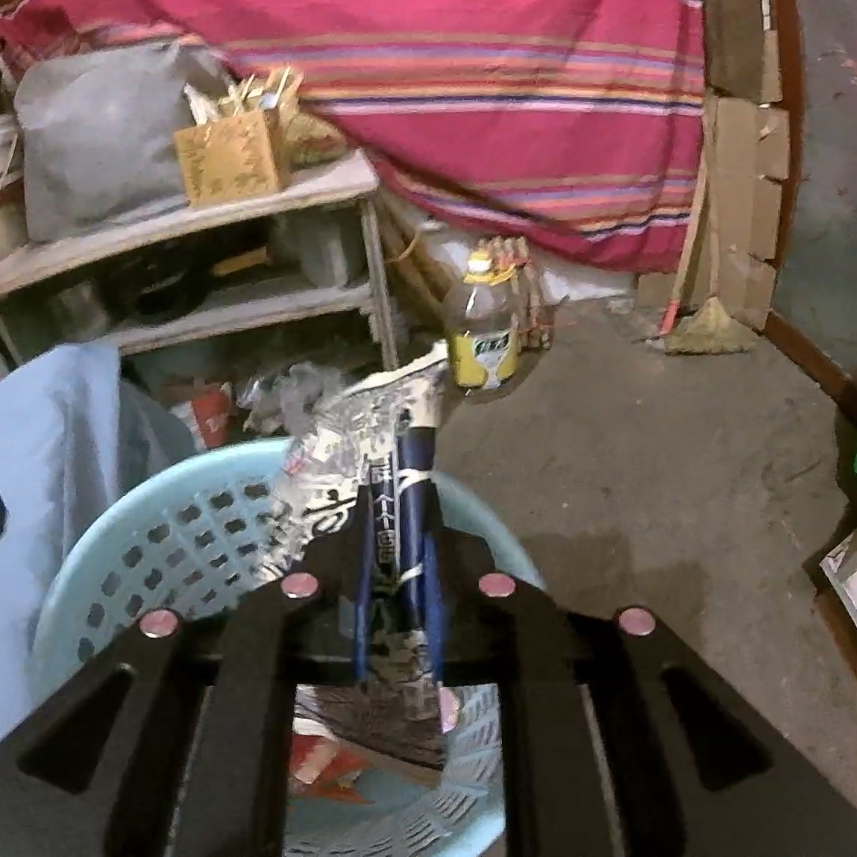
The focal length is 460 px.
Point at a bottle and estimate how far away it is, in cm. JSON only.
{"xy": [478, 306], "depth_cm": 94.8}
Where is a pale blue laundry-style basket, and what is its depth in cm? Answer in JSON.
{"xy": [180, 541], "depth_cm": 25.5}
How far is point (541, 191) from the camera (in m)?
1.003
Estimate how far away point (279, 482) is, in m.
0.165
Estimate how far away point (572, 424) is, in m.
0.955
